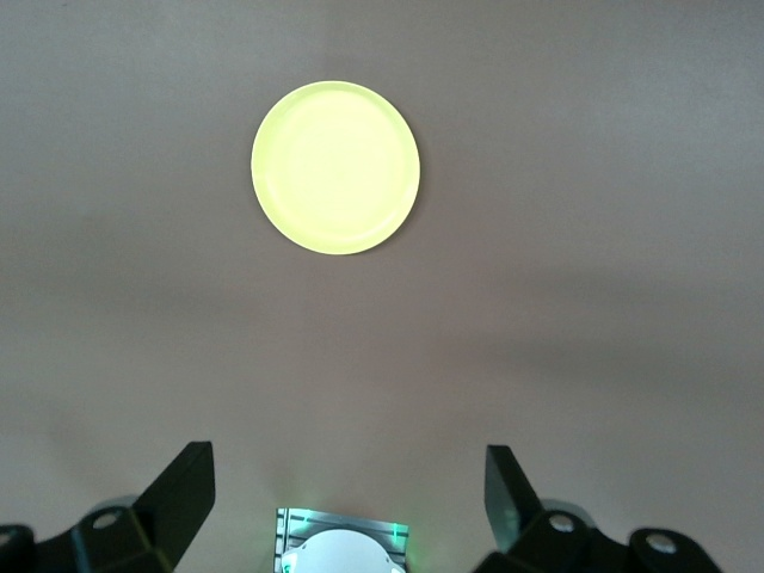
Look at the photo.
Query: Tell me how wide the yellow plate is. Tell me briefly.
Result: Approximately 7.3 inches.
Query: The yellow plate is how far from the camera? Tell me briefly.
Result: Depth: 20.1 inches.
